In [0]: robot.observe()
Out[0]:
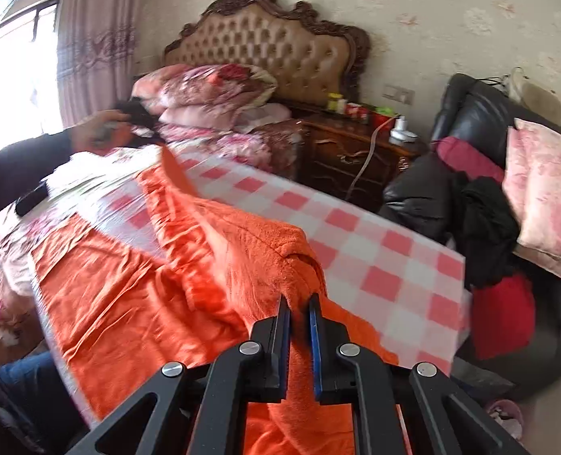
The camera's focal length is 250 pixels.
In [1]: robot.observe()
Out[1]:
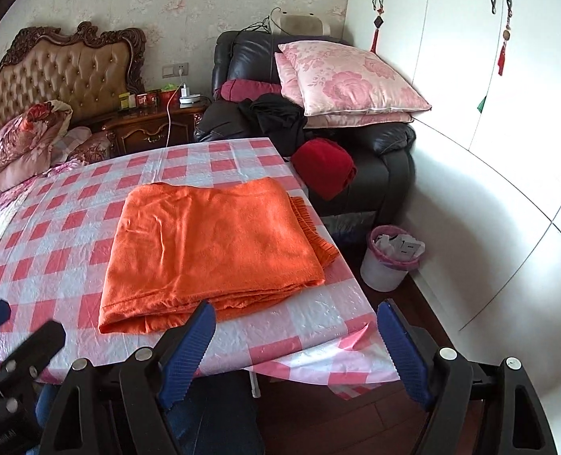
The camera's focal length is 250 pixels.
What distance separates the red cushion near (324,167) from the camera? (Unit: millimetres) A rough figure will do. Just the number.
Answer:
759
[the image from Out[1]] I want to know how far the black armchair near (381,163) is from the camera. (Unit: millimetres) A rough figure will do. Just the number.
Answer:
907
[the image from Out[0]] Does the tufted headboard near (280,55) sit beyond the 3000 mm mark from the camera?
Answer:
No
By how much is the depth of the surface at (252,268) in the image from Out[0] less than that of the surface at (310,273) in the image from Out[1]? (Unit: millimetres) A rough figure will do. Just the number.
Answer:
131
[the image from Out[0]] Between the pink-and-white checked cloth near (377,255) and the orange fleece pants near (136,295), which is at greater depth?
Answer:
pink-and-white checked cloth
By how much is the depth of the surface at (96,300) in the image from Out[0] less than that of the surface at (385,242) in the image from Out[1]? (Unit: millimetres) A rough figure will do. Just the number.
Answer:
614
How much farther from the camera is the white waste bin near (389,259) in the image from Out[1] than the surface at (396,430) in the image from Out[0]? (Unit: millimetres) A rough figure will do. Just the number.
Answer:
831
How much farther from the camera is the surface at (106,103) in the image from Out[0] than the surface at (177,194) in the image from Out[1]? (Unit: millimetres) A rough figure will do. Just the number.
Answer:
1543
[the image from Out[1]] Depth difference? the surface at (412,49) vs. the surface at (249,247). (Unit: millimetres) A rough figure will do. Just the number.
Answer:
460
